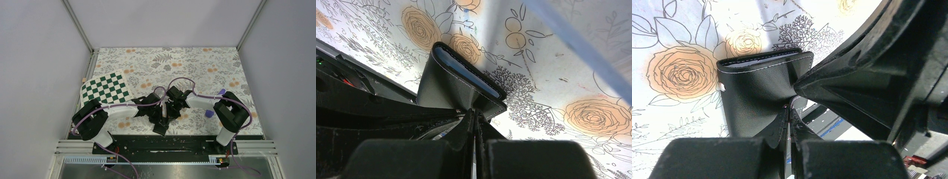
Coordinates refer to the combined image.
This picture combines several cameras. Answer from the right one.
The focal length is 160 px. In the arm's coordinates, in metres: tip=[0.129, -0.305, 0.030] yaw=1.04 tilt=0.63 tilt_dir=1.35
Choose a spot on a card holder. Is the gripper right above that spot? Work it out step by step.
Card holder: pixel (755, 89)
Going straight down, the gripper lands at: (776, 98)
Offset right in the picture ≈ -0.027 m
Offset up in the picture ≈ 0.035 m
Picture right, in the arm's axes = (cos(yaw), sin(yaw)) = (cos(1.04), sin(1.04)) = (0.506, 0.862)
Picture up, in the arm's axes = (-sin(yaw), cos(yaw)) = (-0.862, 0.506)
Move = offset right × picture right + offset up × picture up = -0.027 × (0.506, 0.862) + 0.035 × (-0.862, 0.506) = (-0.044, -0.006) m
Goal = tip + move = (0.129, -0.305) + (-0.044, -0.006) = (0.085, -0.311) m
Length of the move = √((-0.044)² + (-0.006)²) = 0.044 m
Lined up (within 0.02 m)? 0.044 ≥ 0.02, so no
